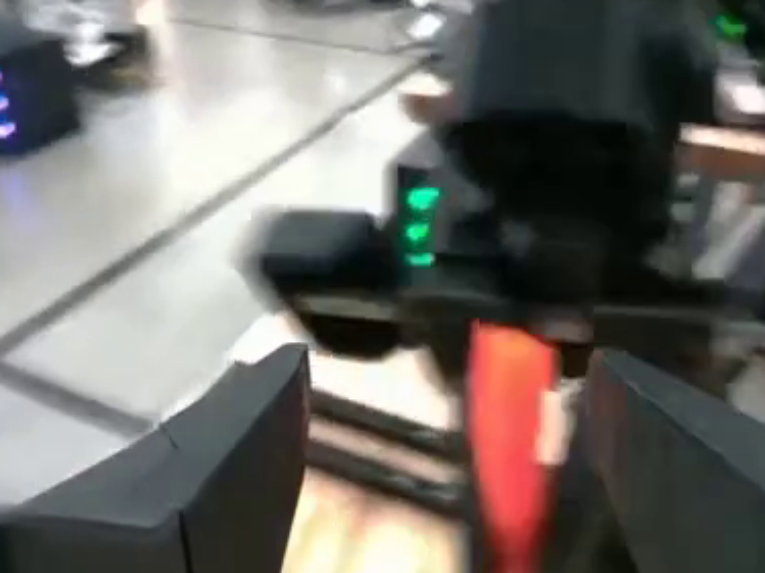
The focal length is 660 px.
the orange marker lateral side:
Right
